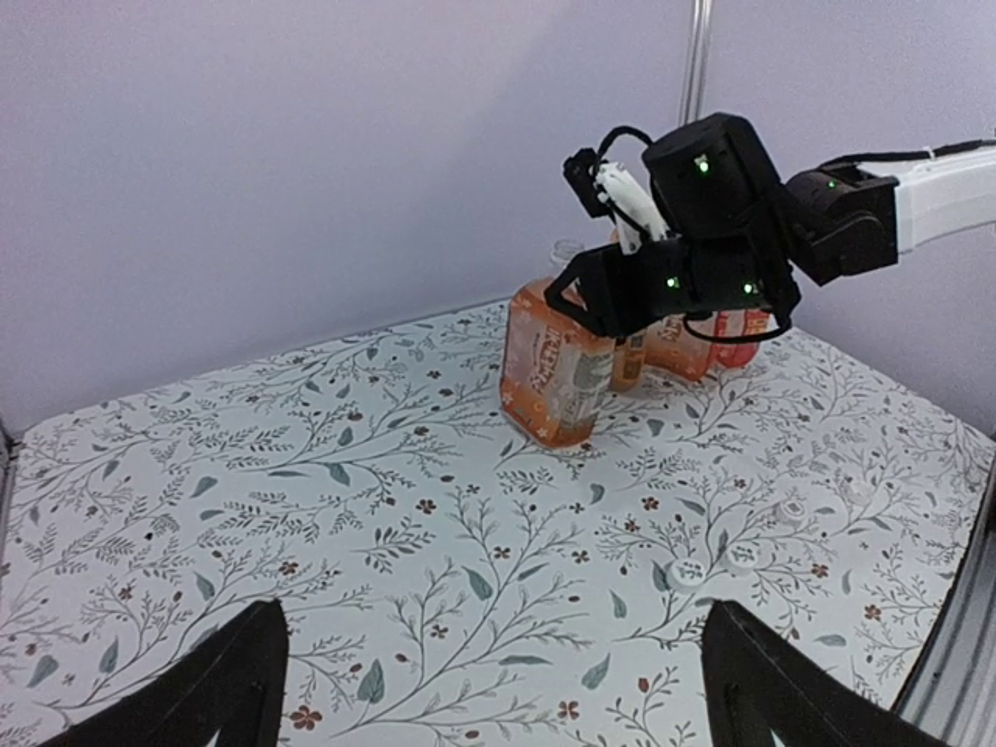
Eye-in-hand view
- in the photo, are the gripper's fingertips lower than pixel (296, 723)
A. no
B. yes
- A.
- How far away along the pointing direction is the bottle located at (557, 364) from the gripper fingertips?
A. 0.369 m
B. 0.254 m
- A.
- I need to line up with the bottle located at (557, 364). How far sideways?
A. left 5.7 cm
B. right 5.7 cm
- B.
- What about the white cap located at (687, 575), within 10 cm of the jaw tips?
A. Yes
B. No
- B.
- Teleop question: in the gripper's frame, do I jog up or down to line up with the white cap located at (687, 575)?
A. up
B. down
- B.
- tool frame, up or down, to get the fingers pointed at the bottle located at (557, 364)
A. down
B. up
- A.
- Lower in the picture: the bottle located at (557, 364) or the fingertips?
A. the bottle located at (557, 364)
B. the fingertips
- B.
